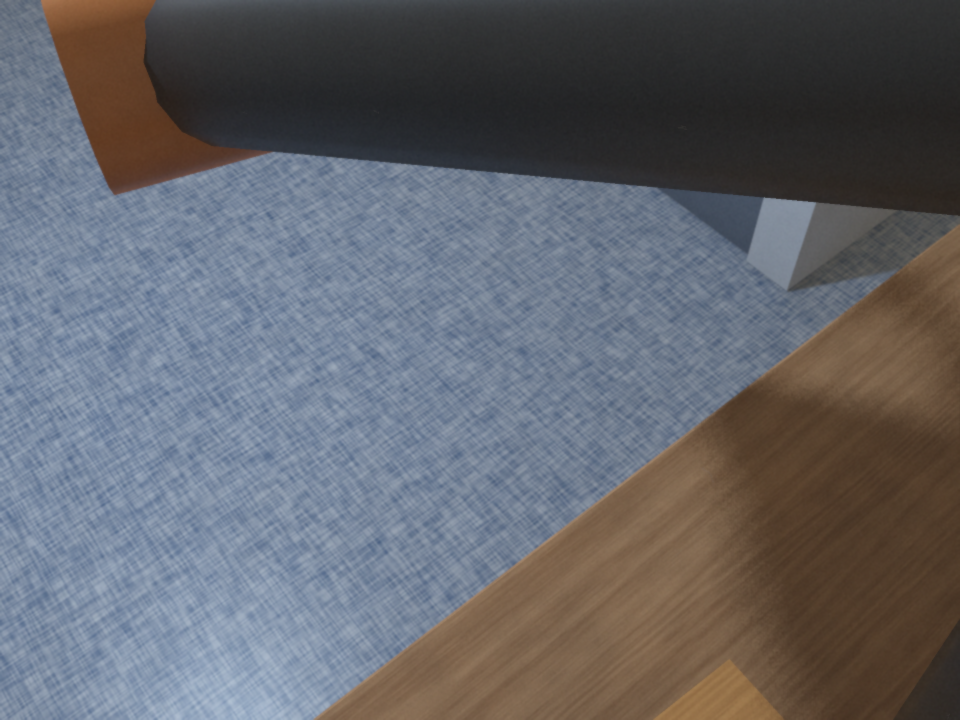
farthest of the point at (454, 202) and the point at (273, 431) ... The point at (454, 202).
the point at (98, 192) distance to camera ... 1.859 m.
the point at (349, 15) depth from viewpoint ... 0.248 m.
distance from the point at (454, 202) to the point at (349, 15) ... 1.592 m.
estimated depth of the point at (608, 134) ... 0.197 m.
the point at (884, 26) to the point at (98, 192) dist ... 1.889 m.
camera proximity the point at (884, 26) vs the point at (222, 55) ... The point at (884, 26).
